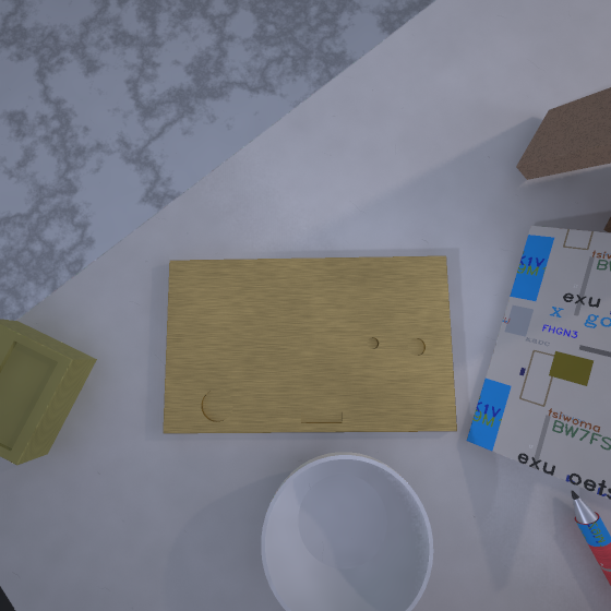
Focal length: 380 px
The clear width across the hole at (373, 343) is 0.8cm.
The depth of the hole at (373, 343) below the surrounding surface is 0.6cm.
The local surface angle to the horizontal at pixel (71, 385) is 90°.
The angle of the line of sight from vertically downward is 8°.
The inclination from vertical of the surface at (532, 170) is 0°.
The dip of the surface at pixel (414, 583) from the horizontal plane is 82°.
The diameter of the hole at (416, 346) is 1.2cm.
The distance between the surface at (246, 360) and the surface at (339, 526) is 12.8cm.
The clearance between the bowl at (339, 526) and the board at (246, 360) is 1.5cm.
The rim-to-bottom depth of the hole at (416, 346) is 0.4cm.
